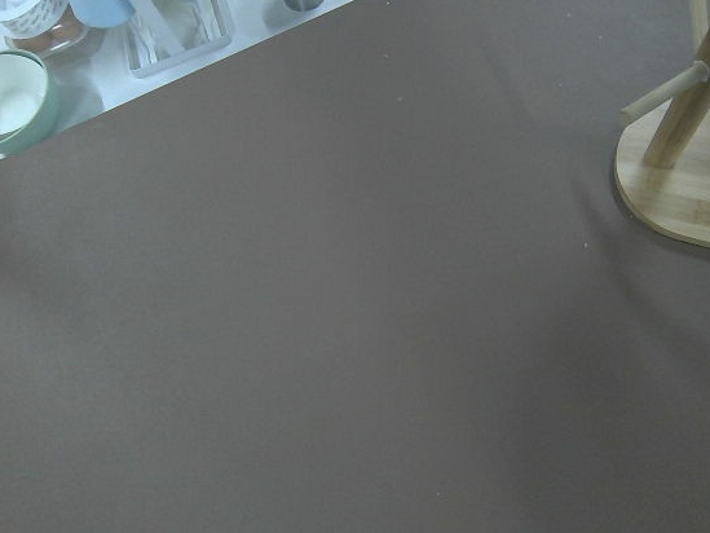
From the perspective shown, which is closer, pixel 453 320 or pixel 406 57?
pixel 453 320

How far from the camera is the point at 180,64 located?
2.460ft

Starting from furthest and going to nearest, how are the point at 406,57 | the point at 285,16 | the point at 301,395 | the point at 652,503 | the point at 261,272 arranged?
the point at 285,16 > the point at 406,57 > the point at 261,272 > the point at 301,395 > the point at 652,503

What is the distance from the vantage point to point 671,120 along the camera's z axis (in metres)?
0.418

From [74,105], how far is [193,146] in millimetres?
276

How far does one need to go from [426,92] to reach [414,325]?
0.218 metres

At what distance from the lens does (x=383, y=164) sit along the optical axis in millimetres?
535

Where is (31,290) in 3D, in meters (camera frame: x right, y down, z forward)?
(-0.300, 0.022, 0.568)

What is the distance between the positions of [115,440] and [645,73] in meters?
0.548

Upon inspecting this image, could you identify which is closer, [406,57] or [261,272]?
[261,272]

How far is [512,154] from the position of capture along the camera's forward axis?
1.684ft

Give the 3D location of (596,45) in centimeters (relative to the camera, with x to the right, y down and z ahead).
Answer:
(21.7, -19.8, 52.9)

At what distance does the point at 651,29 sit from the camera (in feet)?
1.718

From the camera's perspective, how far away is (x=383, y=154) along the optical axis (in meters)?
0.539

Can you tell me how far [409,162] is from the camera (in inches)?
20.90

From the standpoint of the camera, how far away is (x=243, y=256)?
0.535 meters

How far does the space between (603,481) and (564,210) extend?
0.210m

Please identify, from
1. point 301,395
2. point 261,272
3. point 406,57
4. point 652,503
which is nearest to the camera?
point 652,503

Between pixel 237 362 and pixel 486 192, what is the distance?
254mm

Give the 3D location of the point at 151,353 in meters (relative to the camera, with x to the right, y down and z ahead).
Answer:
(-0.174, 0.075, 0.524)

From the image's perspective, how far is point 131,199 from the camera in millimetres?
578

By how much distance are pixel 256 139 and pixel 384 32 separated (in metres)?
0.161

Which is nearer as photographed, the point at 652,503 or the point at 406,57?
the point at 652,503
